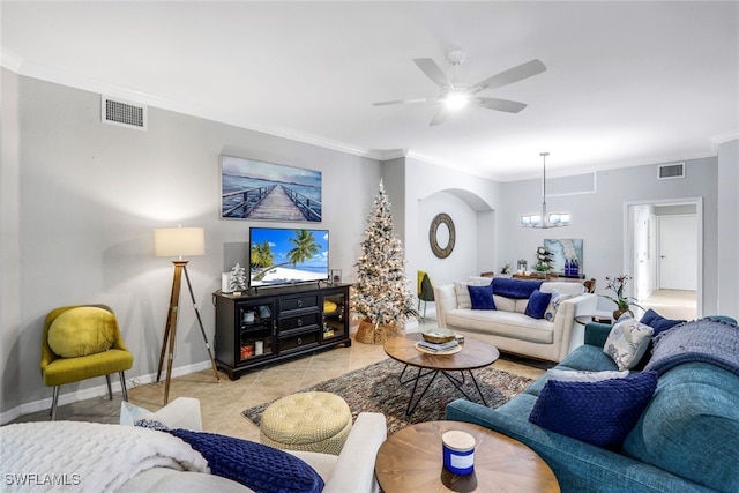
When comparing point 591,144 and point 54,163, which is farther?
point 591,144

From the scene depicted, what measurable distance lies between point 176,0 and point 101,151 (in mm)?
1783

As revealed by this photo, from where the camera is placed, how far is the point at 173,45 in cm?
261

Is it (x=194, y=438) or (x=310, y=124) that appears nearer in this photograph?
(x=194, y=438)

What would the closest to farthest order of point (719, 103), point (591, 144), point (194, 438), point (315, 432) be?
point (194, 438) → point (315, 432) → point (719, 103) → point (591, 144)

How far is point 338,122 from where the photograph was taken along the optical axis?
4.26 meters

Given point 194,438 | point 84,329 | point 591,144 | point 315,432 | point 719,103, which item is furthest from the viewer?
point 591,144

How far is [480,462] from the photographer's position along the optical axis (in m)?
1.34

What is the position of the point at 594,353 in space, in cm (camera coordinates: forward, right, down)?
(291, 184, 88)

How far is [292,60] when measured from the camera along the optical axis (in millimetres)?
2814

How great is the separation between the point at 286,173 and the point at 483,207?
15.8 ft

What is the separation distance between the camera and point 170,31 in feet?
8.00

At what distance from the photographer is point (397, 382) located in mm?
3436

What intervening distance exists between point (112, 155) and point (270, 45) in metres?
1.89

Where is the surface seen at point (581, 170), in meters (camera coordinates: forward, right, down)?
(6.78, 4.05, -1.46)

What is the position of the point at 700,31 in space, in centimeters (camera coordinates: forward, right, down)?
(243, 227, -147)

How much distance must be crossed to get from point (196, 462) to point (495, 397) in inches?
112

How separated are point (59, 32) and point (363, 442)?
3.27m

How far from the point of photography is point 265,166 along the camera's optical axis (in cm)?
434

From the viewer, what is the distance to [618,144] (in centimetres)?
518

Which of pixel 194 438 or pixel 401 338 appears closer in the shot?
pixel 194 438

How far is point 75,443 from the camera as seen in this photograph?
0.72 meters

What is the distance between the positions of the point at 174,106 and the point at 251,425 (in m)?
3.14
